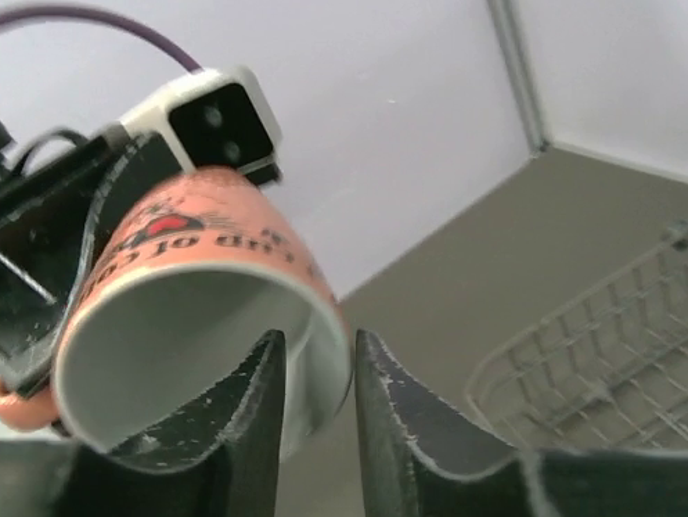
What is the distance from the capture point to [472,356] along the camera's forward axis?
2.111 ft

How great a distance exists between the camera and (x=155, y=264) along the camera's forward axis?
0.118 meters

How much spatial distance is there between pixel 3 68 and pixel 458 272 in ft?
2.045

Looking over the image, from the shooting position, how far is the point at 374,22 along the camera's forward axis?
771 mm

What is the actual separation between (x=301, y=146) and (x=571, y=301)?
1.393ft

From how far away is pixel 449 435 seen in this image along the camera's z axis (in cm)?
7.9

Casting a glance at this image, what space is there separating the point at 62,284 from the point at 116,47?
58.0 cm

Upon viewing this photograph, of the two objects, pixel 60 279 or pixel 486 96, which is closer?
pixel 60 279

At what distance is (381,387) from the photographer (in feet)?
0.331

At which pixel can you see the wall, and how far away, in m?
(292, 56), 0.745 m

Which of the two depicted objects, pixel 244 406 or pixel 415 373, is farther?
pixel 415 373

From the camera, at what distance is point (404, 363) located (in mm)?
684

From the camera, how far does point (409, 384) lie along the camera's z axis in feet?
0.340

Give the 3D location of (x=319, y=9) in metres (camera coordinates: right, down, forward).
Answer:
(-0.034, -0.337, 0.735)

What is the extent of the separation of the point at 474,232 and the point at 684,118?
0.992 ft

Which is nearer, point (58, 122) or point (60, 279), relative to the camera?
point (60, 279)

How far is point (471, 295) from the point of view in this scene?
2.372ft

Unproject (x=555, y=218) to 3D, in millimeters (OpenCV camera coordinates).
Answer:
(298, -56, 769)
